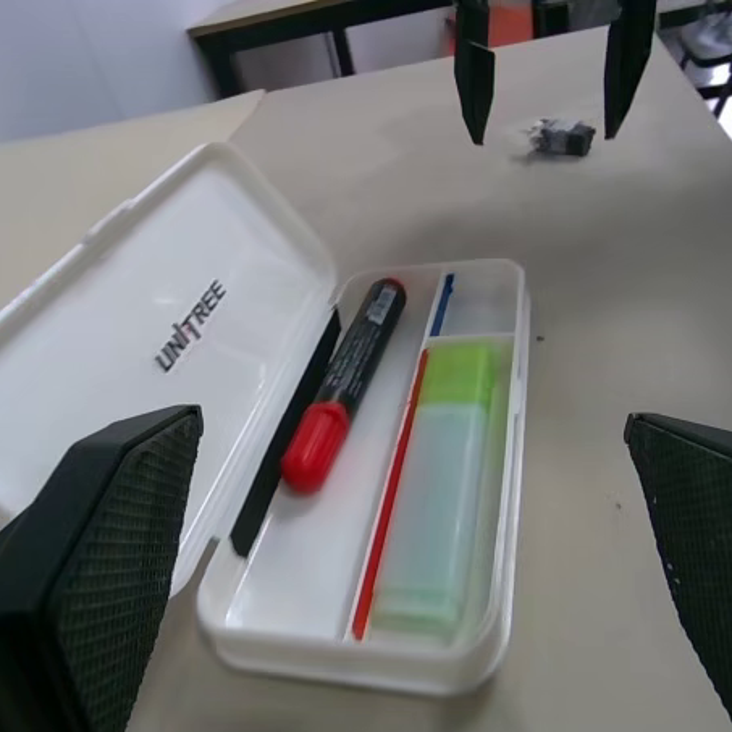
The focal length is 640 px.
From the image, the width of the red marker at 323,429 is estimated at 0.6 inches.
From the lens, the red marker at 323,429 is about 9.4 inches away.
